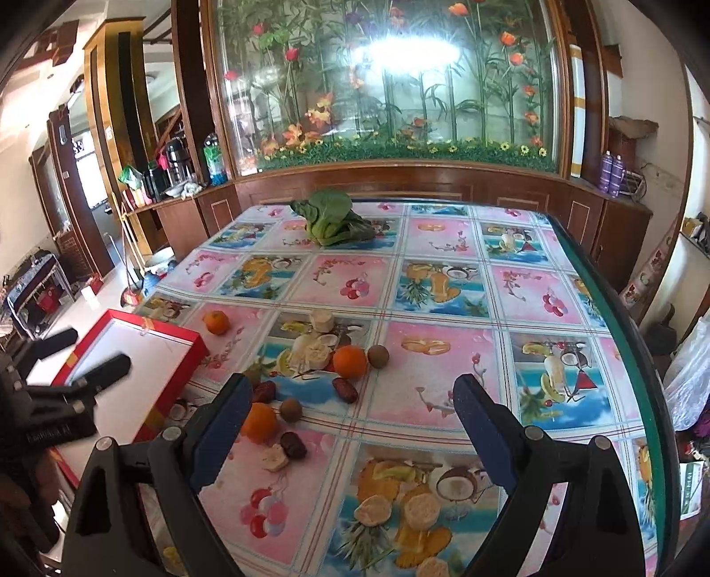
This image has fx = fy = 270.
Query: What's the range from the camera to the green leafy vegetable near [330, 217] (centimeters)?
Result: 44.8 centimeters
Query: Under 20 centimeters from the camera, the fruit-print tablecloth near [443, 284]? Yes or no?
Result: no
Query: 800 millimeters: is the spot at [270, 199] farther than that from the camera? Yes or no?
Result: yes
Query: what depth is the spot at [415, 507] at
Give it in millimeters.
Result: 139 millimeters
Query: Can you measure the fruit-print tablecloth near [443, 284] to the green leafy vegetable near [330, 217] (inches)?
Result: 8.6 inches
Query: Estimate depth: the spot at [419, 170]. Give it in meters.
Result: 1.104 meters
